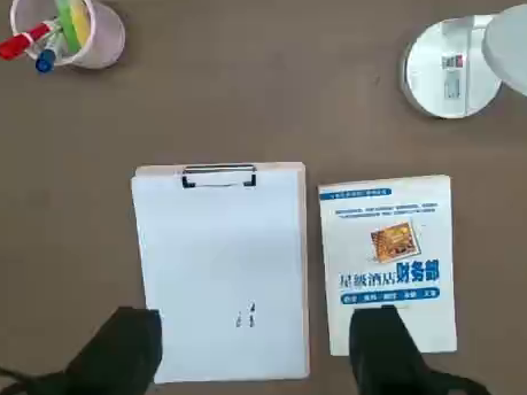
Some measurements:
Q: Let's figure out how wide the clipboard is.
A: 221 mm, roughly.
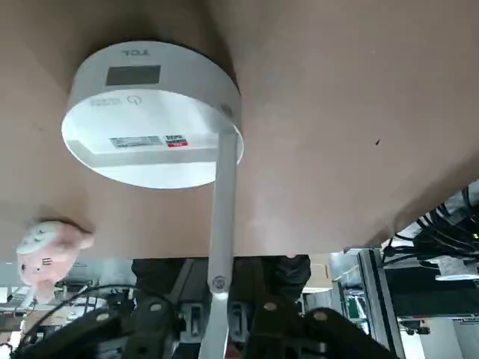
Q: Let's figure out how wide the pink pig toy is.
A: 77 mm, roughly.
